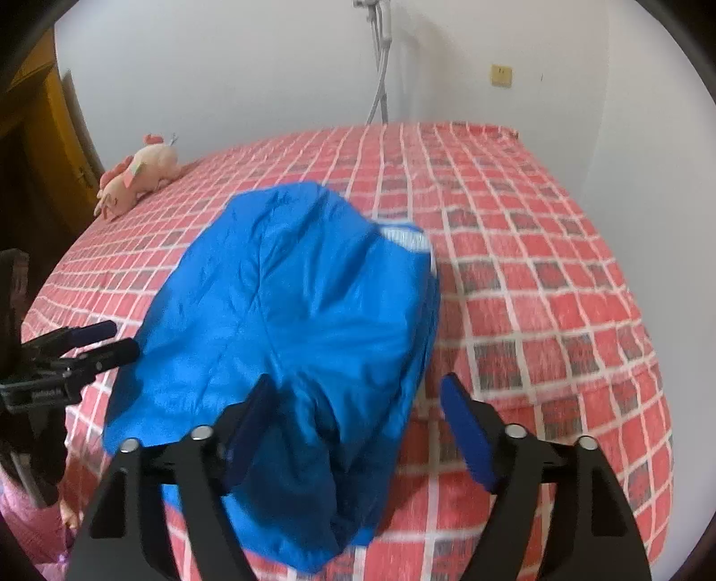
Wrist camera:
point (400,490) depth estimate: 0.158 metres
point (305,301) depth estimate: 0.157 metres
point (496,349) depth estimate: 0.214 metres
point (283,219) depth estimate: 0.188 metres
point (453,108) depth estimate: 0.857 metres
